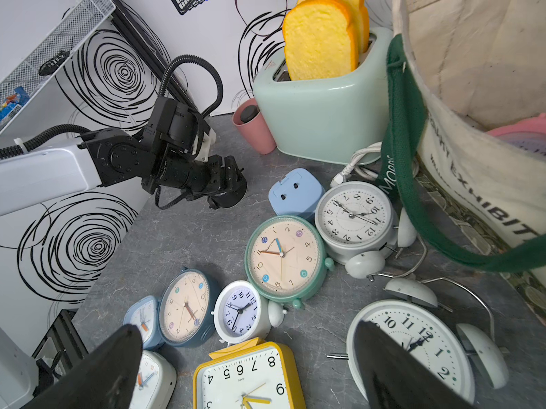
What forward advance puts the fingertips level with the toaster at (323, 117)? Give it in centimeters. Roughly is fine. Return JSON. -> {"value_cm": 31}
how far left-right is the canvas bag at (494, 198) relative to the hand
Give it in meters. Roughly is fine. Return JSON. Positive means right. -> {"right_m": 0.16}
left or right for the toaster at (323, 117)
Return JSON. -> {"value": "right"}
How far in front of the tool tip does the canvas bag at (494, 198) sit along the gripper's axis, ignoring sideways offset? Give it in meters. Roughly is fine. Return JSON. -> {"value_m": 0.07}
